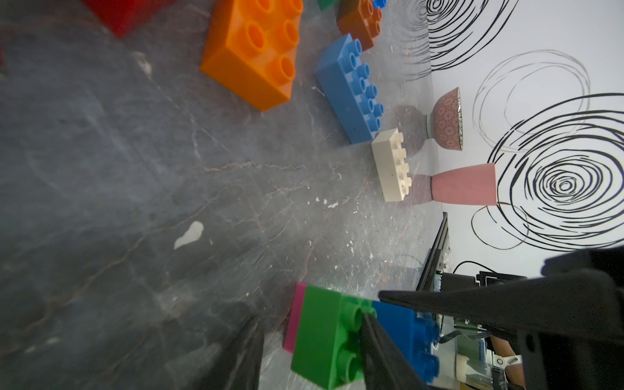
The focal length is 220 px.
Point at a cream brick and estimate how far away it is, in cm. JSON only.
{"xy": [392, 165], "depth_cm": 21.5}
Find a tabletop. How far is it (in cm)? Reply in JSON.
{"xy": [135, 169], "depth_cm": 6.7}
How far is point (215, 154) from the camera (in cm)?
8.8
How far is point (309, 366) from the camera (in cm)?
8.6
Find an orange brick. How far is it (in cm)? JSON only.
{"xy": [257, 50], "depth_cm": 7.9}
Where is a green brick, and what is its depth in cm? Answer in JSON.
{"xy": [321, 340], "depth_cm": 8.7}
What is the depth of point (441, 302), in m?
0.10
